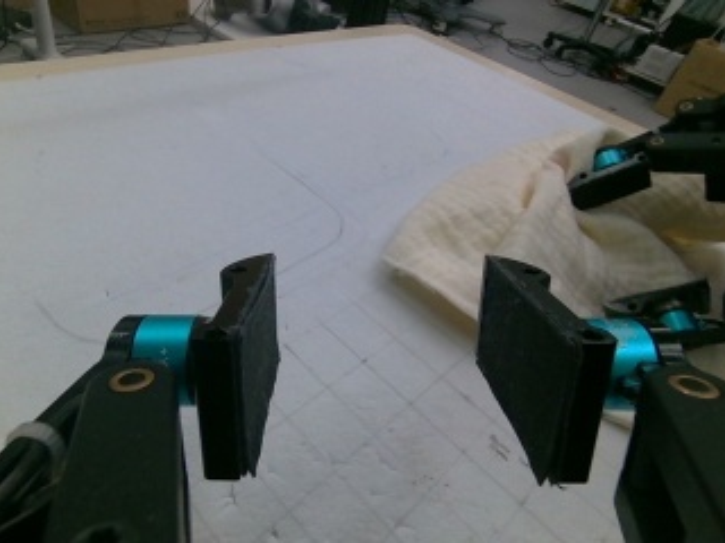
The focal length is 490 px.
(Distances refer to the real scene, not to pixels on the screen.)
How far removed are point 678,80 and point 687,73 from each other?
45mm

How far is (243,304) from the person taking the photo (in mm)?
81

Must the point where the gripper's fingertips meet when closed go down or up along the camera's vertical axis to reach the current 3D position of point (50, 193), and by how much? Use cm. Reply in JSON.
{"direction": "up", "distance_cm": 4.4}

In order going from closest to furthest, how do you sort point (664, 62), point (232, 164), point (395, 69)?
point (232, 164) < point (395, 69) < point (664, 62)

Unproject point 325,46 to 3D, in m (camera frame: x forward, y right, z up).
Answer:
(0.462, -0.036, 0.213)

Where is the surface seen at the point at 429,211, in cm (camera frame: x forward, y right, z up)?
(23.8, 3.2, 2.9)

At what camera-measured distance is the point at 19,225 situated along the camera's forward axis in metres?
0.20

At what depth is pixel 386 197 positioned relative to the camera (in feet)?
0.93

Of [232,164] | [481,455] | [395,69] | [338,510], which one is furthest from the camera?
[395,69]

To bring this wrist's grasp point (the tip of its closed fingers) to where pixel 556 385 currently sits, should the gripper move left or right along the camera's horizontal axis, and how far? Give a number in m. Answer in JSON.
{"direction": "right", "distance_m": 0.027}

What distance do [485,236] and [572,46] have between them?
3.61m

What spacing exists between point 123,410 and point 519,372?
0.213ft

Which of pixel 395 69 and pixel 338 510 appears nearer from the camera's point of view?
pixel 338 510

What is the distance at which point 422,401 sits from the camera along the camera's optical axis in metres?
0.18

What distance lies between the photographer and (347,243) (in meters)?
0.24

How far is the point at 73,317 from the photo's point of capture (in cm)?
17.4

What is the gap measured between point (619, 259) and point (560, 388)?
0.681ft

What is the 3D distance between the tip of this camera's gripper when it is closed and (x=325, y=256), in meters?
0.12

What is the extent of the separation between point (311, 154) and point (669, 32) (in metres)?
3.58

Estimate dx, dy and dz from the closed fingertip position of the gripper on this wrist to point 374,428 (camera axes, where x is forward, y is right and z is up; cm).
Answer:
(5.6, 0.2, -4.7)

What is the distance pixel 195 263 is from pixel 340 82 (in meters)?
0.25

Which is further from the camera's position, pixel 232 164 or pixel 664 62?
pixel 664 62

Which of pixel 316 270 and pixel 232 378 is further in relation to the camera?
pixel 316 270

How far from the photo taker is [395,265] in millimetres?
227

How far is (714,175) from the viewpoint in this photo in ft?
0.78

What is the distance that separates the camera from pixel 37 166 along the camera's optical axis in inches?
9.22

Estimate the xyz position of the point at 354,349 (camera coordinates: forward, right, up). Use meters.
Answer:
(0.193, -0.003, -0.031)
